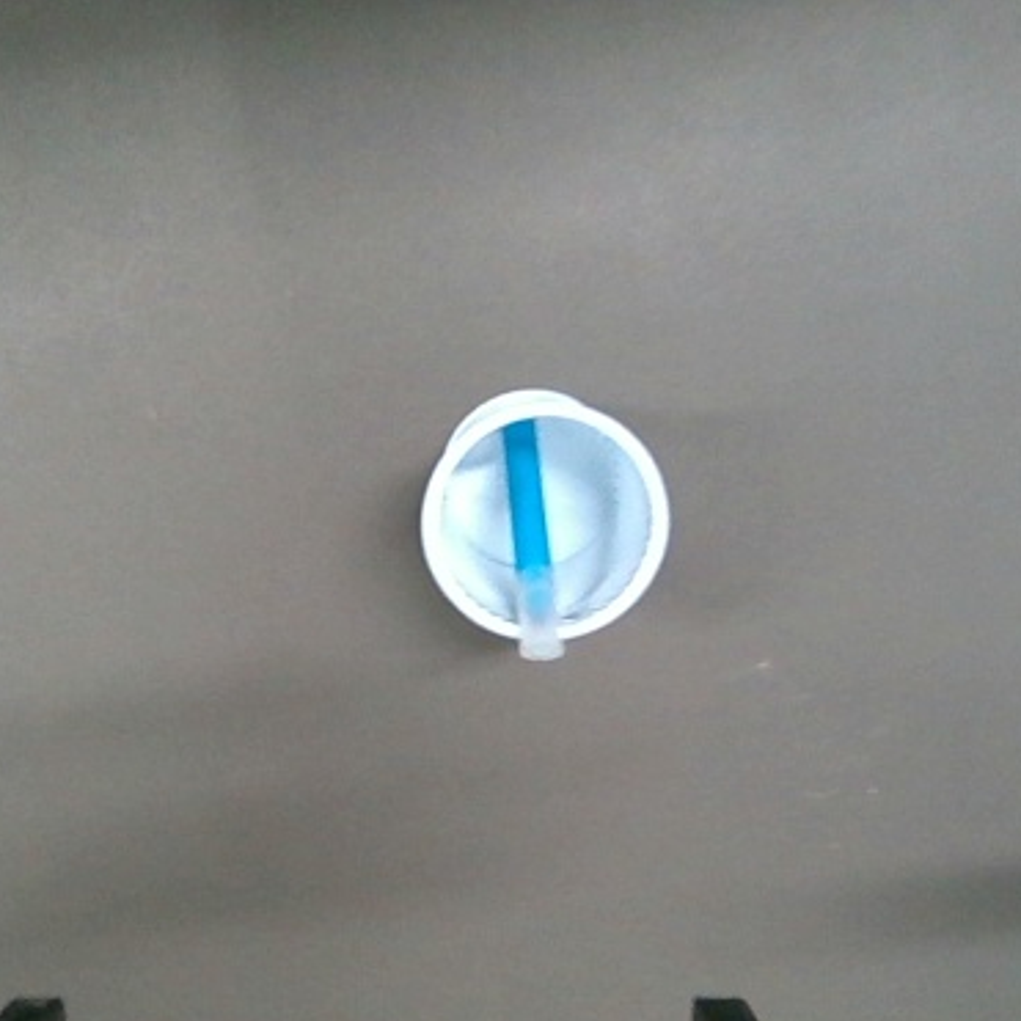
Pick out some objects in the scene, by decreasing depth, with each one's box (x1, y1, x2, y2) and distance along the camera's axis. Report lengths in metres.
- white plastic object: [421, 391, 669, 641], 0.486 m
- blue marker: [504, 421, 564, 660], 0.402 m

